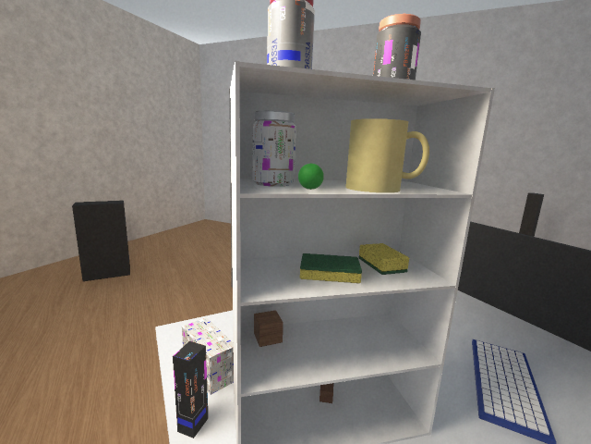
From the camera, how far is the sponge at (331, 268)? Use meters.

0.518 meters.

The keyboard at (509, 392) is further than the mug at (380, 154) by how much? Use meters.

0.253 meters.

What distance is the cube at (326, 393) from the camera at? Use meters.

0.662 meters.

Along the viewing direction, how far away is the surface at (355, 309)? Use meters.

0.710 meters.

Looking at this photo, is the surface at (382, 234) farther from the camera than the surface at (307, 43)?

Yes.

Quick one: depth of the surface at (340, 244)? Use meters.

0.658 meters.

